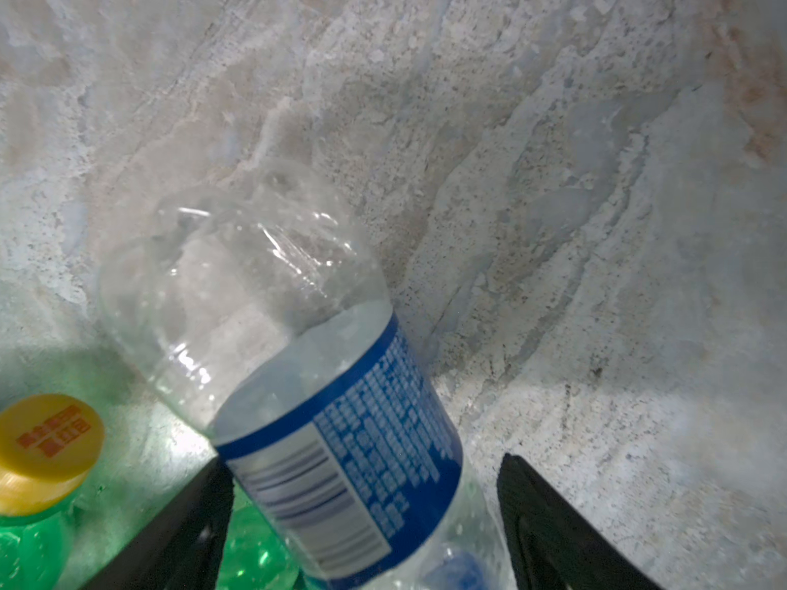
| the yellow cap located at (31, 451) sideways distance from gripper (cm; use signs: + is left) | +9.8 |
| the yellow cap located at (31, 451) along-axis offset from the fingertips (cm) | 0.9 |
